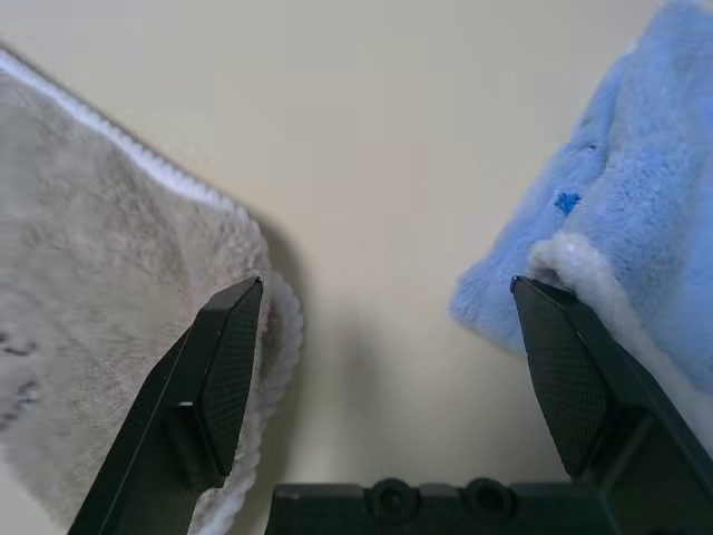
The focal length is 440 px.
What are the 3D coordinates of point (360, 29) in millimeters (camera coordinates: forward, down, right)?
(162, -88, 4)

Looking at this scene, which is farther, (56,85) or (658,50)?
(56,85)

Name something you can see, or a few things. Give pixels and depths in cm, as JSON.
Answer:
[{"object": "light-blue fluffy folded cloth", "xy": [624, 213], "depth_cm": 11.6}]

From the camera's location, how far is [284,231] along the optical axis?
0.530 ft

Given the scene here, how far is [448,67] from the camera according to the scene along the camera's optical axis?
0.155 metres

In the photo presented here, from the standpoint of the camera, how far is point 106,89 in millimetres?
174

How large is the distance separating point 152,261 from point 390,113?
0.105 m

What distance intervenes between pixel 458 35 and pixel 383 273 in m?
0.089

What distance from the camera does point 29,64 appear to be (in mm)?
180

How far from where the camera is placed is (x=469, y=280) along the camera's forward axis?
0.487 feet

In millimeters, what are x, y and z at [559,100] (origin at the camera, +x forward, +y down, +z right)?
(149, -57, 72)

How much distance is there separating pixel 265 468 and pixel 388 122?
0.433 ft

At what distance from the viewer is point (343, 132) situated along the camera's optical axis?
6.32 inches

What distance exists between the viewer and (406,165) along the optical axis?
156 millimetres

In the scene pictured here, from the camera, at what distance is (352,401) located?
0.154 m
